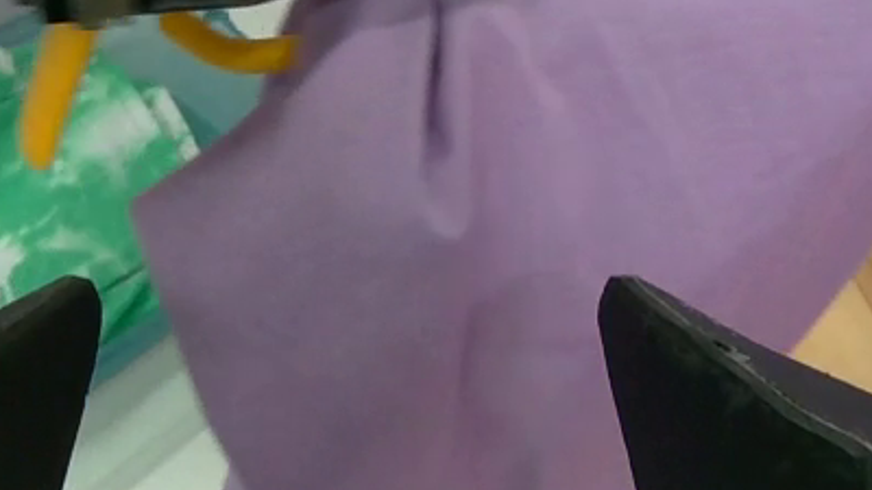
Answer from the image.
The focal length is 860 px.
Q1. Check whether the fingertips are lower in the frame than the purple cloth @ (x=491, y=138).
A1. Yes.

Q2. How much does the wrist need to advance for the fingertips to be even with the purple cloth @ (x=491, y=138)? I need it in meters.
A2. 0.039 m along the approach axis.

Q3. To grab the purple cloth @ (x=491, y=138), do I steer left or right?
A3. Right, I think.

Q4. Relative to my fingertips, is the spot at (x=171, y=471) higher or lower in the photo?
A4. In the photo, the spot at (x=171, y=471) appears lower than the fingertips.

